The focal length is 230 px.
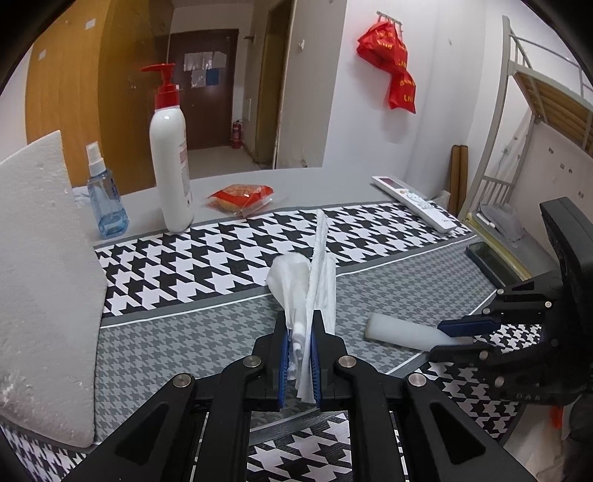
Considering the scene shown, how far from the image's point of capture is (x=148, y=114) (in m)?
1.612

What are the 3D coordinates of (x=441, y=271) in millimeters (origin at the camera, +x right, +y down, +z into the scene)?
(178, 17, 243)

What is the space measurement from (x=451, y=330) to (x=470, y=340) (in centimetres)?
3.4

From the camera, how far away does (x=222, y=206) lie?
299 millimetres

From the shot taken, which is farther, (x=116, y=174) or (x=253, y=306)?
(x=116, y=174)

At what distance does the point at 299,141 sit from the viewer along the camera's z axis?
4.877ft

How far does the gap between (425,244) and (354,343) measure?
0.200 m

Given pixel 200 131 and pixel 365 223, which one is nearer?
pixel 365 223

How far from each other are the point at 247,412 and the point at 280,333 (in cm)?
4.1

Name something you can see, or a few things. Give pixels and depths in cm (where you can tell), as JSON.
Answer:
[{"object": "large white foam block", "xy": [41, 282]}, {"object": "blue spray bottle", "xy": [106, 200], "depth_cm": 20.3}, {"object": "remote", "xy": [415, 202], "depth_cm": 34.9}, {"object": "stick", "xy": [400, 332], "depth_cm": 16.0}, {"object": "red snack packet", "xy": [241, 197], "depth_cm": 27.8}, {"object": "dark phone", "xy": [489, 260], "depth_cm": 25.9}]

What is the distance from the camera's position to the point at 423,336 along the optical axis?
15.7 cm

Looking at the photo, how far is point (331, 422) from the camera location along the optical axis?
0.385 ft

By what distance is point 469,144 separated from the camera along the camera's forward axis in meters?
1.560

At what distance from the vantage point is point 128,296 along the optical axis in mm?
169

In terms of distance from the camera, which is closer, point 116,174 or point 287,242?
point 287,242

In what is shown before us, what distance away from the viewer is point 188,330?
15.7 cm

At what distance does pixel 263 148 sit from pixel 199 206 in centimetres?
253.8

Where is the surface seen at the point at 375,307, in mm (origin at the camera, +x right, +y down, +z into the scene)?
(70, 44, 195)
